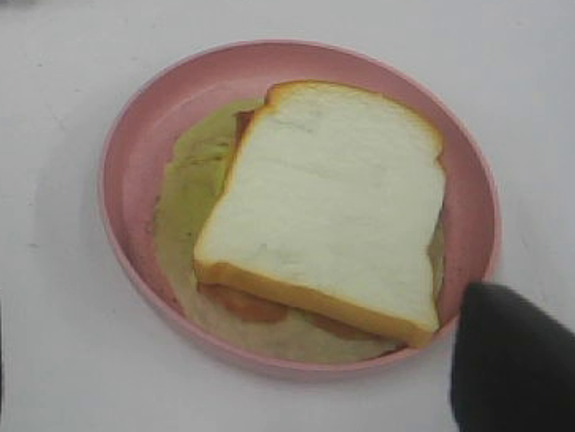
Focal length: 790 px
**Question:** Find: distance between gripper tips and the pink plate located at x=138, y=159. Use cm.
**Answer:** 32.0

